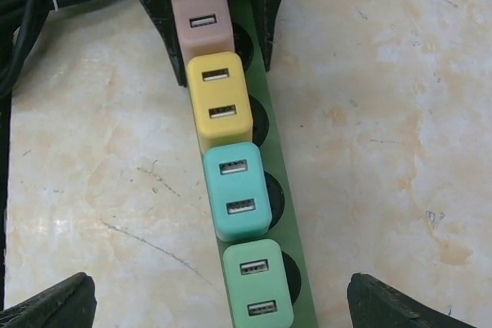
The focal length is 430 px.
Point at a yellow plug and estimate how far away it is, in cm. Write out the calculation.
Pixel: (215, 71)
Edges: (211, 54), (228, 143)
Apparent span = sqrt((228 - 211)**2 + (143 - 54)**2) = 91 px
Real span ~ 4.2 cm
Depth = focal length * real span / apparent span = 430 * 4.2 / 91 = 19.8 cm
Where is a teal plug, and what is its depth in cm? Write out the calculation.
Pixel: (233, 167)
Edges: (229, 145), (246, 237)
Apparent span = sqrt((246 - 229)**2 + (237 - 145)**2) = 94 px
Real span ~ 4.2 cm
Depth = focal length * real span / apparent span = 430 * 4.2 / 94 = 19.2 cm
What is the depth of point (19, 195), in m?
0.270
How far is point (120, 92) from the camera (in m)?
0.277
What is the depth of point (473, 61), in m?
0.279
